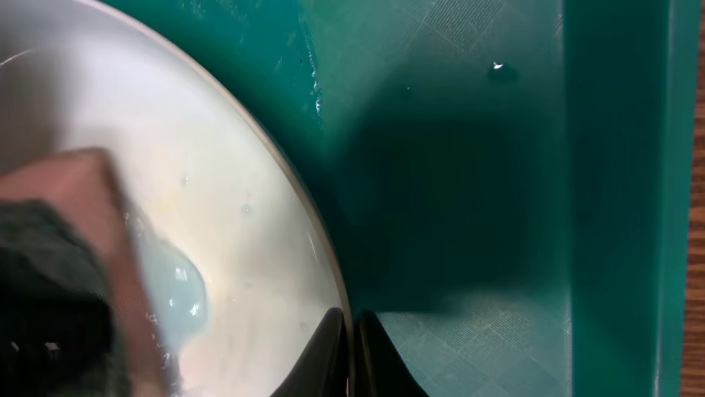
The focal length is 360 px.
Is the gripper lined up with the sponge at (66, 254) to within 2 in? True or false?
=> false
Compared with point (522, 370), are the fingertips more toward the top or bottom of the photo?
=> top
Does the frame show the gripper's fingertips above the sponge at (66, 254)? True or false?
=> false
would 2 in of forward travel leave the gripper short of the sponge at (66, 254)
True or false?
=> false
